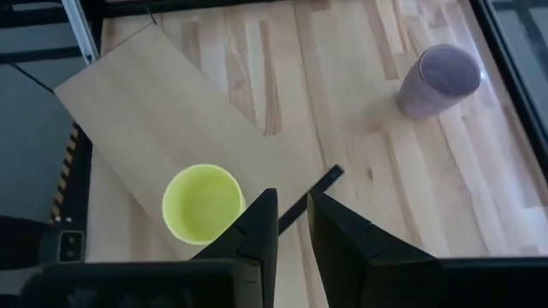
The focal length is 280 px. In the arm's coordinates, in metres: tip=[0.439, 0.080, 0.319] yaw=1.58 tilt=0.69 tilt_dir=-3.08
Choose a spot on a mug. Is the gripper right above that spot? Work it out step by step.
Mug: at (202, 204)
Spot straight below the gripper: (290, 236)
Offset right in the picture ~ -0.117 m
Offset up in the picture ~ 0.038 m
Picture right, in the arm's axes = (cos(yaw), sin(yaw)) = (cos(1.58), sin(1.58)) = (-0.009, 1.000)
Picture up, in the arm's axes = (-sin(yaw), cos(yaw)) = (-1.000, -0.009)
Move = offset right * picture right + offset up * picture up = -0.117 * (-0.009, 1.000) + 0.038 * (-1.000, -0.009) = (-0.037, -0.117) m
Goal = tip + move = (0.439, 0.080) + (-0.037, -0.117) = (0.402, -0.037) m
Distance to move = sqrt((-0.037)**2 + (-0.117)**2) = 0.123 m
Lined up (within 0.02 m)? 0.123 >= 0.02, so no
